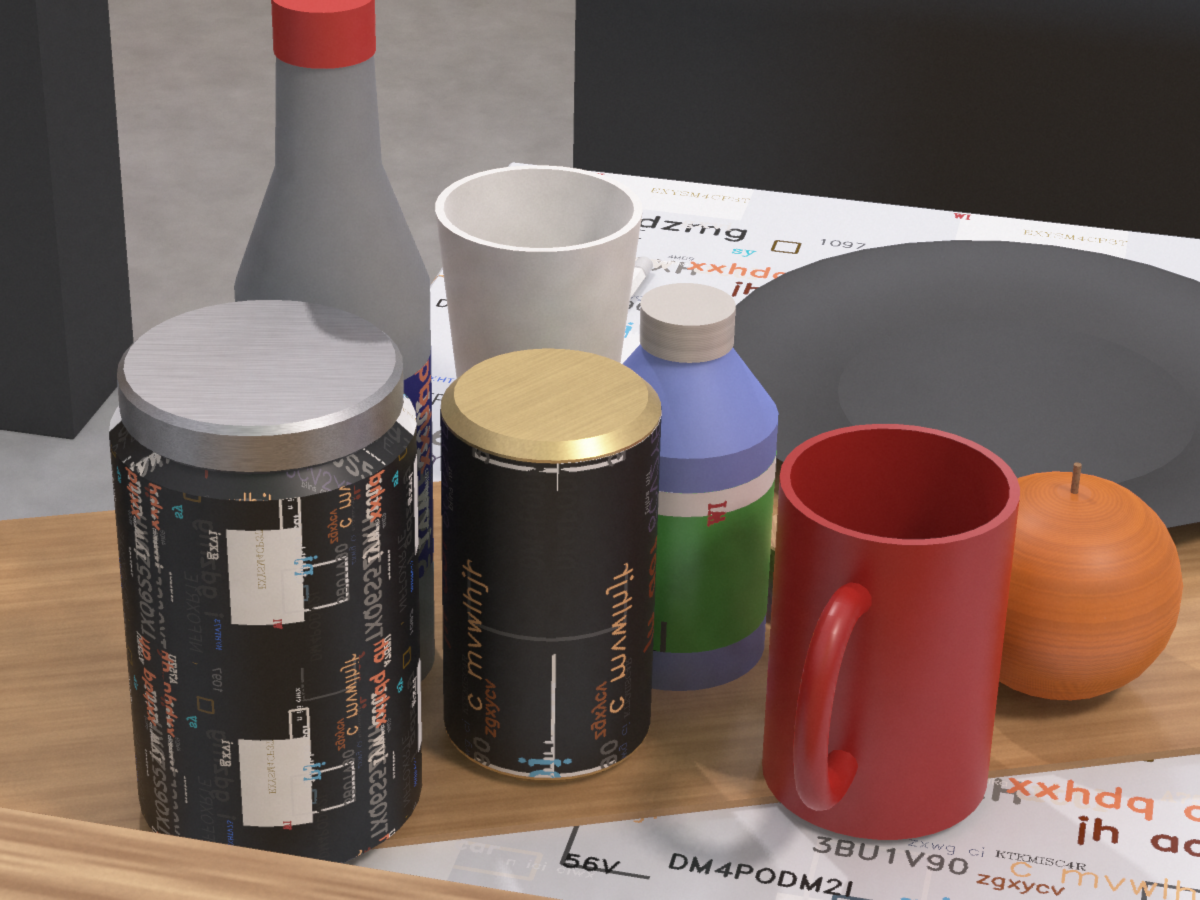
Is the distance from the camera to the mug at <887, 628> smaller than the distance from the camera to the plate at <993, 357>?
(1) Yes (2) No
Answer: (1)
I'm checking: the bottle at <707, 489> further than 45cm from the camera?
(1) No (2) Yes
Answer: (2)
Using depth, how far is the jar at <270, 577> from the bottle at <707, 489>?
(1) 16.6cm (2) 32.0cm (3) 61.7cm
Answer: (1)
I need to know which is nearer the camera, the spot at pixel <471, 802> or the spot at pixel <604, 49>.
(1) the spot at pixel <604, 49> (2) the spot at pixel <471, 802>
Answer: (2)
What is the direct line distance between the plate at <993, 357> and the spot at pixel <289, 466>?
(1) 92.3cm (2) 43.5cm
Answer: (2)
